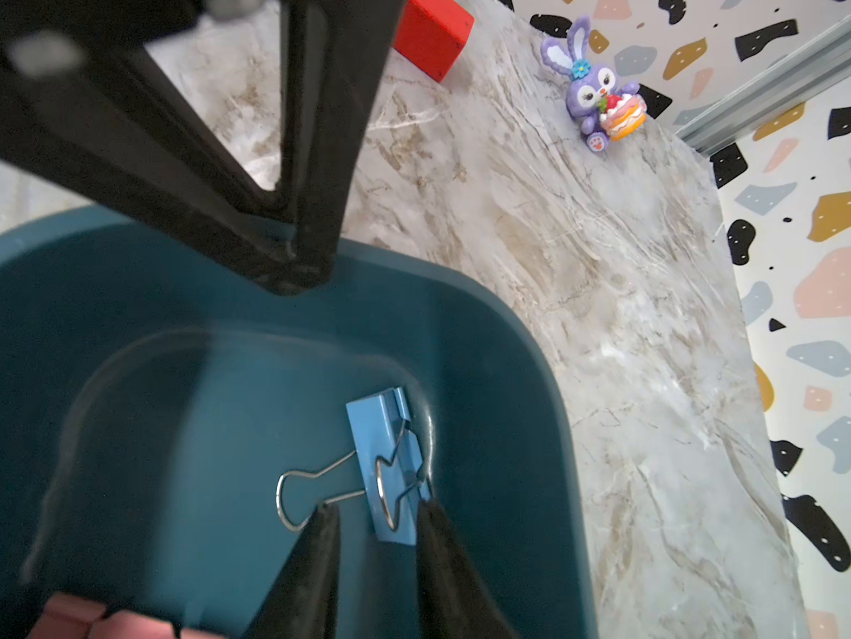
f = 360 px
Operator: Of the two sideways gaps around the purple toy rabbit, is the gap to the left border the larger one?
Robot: Yes.
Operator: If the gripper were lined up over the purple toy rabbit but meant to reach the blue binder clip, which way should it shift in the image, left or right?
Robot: Left.
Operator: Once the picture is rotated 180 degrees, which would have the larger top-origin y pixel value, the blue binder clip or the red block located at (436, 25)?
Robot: The red block.
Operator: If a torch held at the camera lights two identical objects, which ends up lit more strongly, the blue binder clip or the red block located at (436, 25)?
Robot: The blue binder clip.
